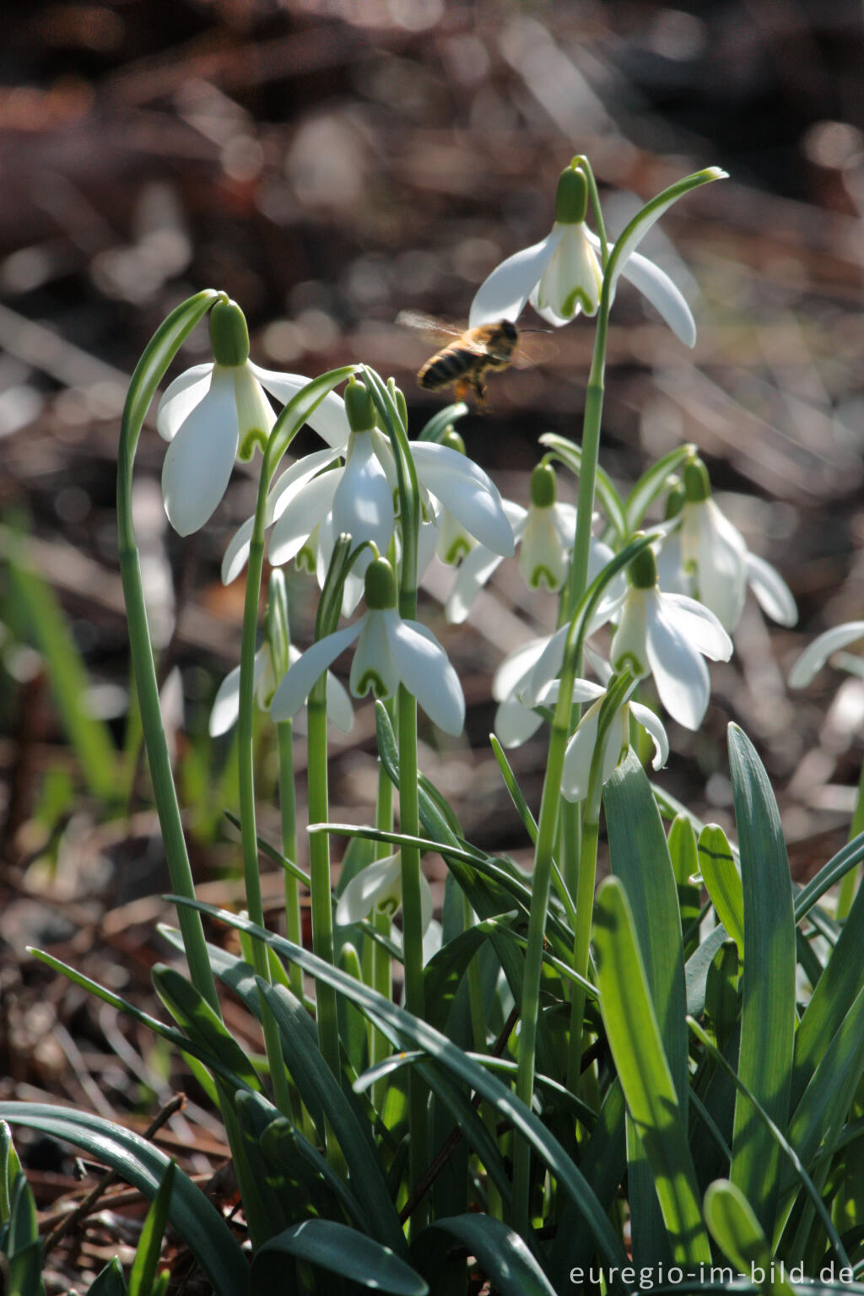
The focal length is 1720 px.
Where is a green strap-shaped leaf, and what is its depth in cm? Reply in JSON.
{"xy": [760, 981], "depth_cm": 20.3}
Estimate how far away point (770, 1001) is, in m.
0.203
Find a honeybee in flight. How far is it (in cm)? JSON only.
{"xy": [465, 355], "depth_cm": 24.8}
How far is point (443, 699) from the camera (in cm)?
18.9
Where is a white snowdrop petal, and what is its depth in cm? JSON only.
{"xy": [201, 457], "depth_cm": 19.3}
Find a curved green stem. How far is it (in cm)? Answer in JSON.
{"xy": [143, 636], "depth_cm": 19.8}
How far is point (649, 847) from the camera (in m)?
0.208
